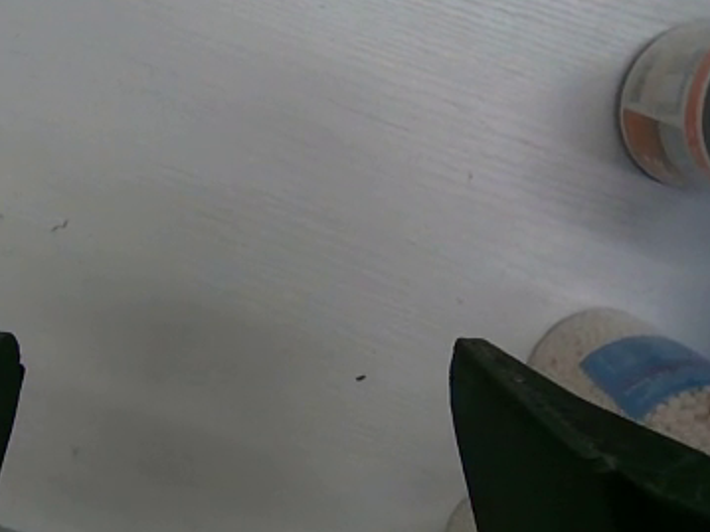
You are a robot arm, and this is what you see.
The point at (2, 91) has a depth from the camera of 11.5 in.
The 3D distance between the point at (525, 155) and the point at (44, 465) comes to 9.4 in.
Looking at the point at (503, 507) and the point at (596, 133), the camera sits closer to the point at (503, 507).
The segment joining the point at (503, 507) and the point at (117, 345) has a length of 9.1 in.
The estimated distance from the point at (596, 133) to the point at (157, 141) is 6.7 in.
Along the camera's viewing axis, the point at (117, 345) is 12.4 in out.
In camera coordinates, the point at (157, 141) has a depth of 11.8 in.
